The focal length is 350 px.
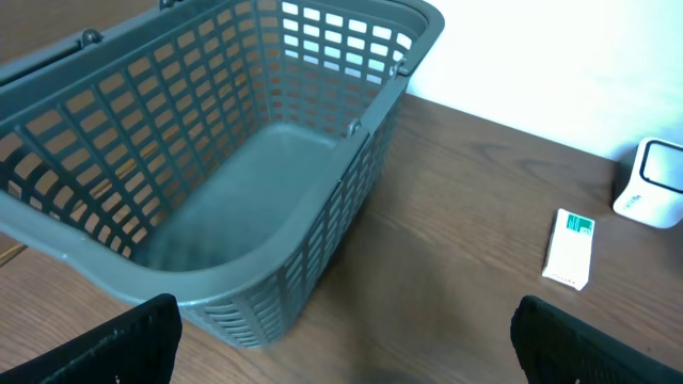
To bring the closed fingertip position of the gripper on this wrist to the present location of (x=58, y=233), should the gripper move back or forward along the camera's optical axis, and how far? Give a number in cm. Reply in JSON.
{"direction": "forward", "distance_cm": 10.4}

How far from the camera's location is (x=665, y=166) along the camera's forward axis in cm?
54.4

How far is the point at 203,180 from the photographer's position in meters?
0.544

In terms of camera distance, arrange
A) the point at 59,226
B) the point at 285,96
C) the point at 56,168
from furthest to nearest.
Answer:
the point at 285,96 > the point at 56,168 > the point at 59,226

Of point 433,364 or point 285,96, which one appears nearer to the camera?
point 433,364

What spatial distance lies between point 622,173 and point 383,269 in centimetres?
46.7

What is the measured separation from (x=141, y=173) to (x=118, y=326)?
0.424 meters

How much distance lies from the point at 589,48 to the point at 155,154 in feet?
2.242

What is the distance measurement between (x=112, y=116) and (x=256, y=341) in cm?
28.9

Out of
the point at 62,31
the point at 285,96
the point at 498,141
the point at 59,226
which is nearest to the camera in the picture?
the point at 59,226

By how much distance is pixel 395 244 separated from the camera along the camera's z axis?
0.520 m

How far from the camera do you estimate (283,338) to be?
427 mm

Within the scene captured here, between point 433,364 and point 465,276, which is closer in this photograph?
point 433,364

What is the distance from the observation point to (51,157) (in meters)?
0.329

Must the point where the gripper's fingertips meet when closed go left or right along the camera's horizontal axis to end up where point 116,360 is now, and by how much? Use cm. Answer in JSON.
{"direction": "left", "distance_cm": 4.7}

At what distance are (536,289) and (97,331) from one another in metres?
0.530

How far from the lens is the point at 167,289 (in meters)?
0.173

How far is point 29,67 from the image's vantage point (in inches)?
11.78

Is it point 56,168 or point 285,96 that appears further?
point 285,96

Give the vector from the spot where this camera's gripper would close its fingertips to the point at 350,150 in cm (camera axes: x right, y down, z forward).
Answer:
(0.6, -6.4, 16.0)

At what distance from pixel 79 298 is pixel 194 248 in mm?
156

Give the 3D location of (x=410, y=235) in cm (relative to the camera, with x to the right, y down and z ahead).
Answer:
(10.1, 6.6, 53.2)

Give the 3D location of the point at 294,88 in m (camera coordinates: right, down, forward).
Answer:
(-0.086, -0.180, 0.596)

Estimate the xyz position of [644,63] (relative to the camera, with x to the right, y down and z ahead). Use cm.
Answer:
(47.4, -20.4, 54.2)

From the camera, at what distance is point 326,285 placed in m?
0.475

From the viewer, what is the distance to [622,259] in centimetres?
51.6

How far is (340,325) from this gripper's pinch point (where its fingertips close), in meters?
0.371
